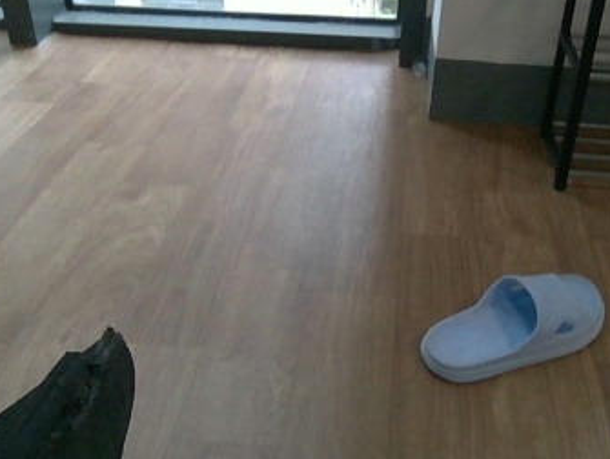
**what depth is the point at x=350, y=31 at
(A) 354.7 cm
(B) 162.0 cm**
(B) 162.0 cm

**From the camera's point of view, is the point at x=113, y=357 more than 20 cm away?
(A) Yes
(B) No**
(B) No

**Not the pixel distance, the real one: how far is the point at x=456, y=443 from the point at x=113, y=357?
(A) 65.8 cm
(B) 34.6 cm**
(A) 65.8 cm

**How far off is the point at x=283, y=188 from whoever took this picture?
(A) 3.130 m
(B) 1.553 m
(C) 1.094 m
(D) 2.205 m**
(C) 1.094 m

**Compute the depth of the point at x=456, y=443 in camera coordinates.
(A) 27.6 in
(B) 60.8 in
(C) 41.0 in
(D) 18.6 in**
(A) 27.6 in

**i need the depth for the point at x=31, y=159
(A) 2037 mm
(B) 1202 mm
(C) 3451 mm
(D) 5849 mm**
(B) 1202 mm

